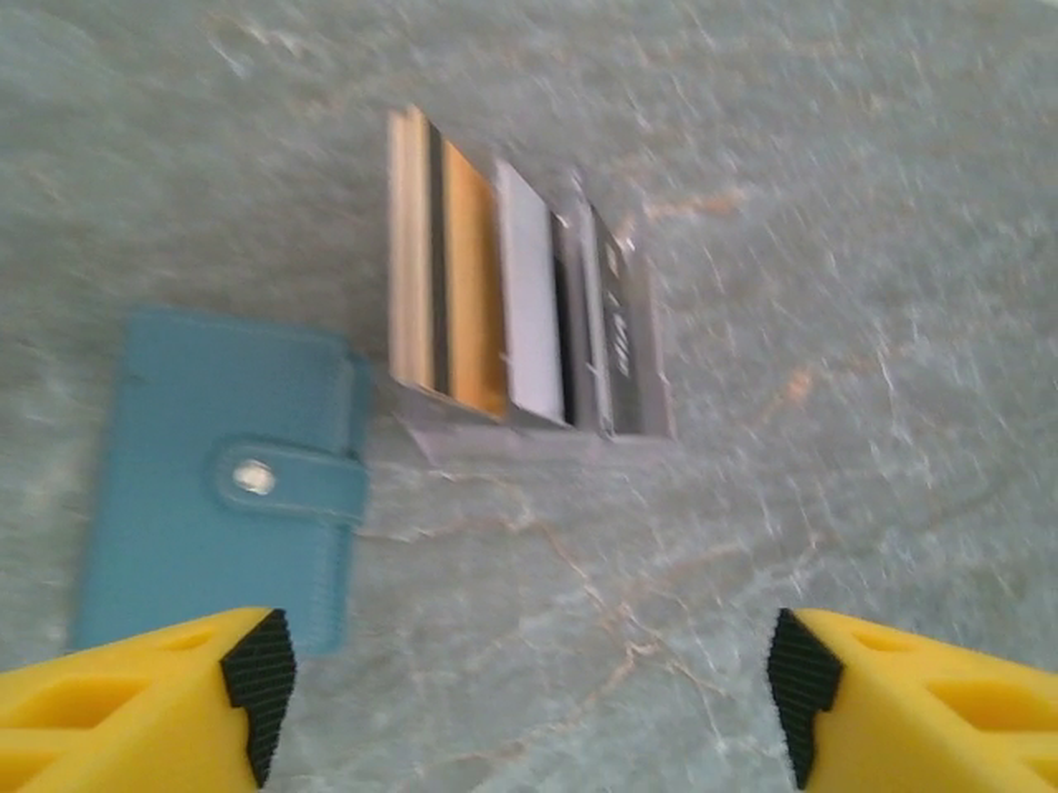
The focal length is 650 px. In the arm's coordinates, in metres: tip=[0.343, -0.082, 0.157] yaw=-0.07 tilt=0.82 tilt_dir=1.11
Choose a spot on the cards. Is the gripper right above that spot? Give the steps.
Cards: at (521, 298)
Going straight down, the gripper lands at: (373, 614)
Error right in the picture ≈ 0.032 m
Error up in the picture ≈ 0.097 m
Picture right, in the arm's axes = (cos(yaw), sin(yaw)) = (cos(-0.07), sin(-0.07)) = (0.998, -0.070)
Picture up, in the arm's axes = (-sin(yaw), cos(yaw)) = (0.070, 0.998)
Move = error right · picture right + error up · picture up = 0.032 · (0.998, -0.070) + 0.097 · (0.070, 0.998) = (0.039, 0.095) m
Target = tip + move = (0.343, -0.082) + (0.039, 0.095) = (0.382, 0.013) m
Distance to move = √(0.039² + 0.095²) = 0.103 m
Lined up (within 0.02 m)? 0.103 ≥ 0.02, so no
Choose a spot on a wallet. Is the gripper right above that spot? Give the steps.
Wallet: at (217, 479)
Going straight down, the gripper lands at: (373, 614)
Error right in the picture ≈ -0.053 m
Error up in the picture ≈ 0.039 m
Picture right, in the arm's axes = (cos(yaw), sin(yaw)) = (cos(-0.07), sin(-0.07)) = (0.998, -0.070)
Picture up, in the arm's axes = (-sin(yaw), cos(yaw)) = (0.070, 0.998)
Move = error right · picture right + error up · picture up = -0.053 · (0.998, -0.070) + 0.039 · (0.070, 0.998) = (-0.050, 0.043) m
Target = tip + move = (0.343, -0.082) + (-0.050, 0.043) = (0.293, -0.039) m
Distance to move = √((-0.050)² + 0.043²) = 0.066 m
Lined up (within 0.02 m)? 0.066 ≥ 0.02, so no
